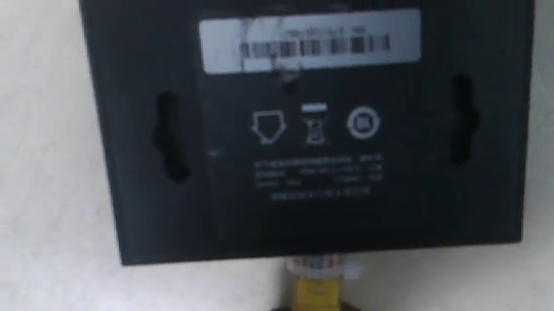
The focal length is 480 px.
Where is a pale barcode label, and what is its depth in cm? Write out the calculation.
Position in the image: (260, 44)
Endpoints: (201, 47), (420, 36)
Size in pixels = sqrt((420 - 201)^2 + (47 - 36)^2) = 219 px
Real size ≈ 3.8 cm
Depth = focal length * real size / size in pixels = 480 * 3.8 / 219 = 8.3 cm
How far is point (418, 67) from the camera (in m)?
0.085
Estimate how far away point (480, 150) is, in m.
0.089
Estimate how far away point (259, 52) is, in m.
0.084
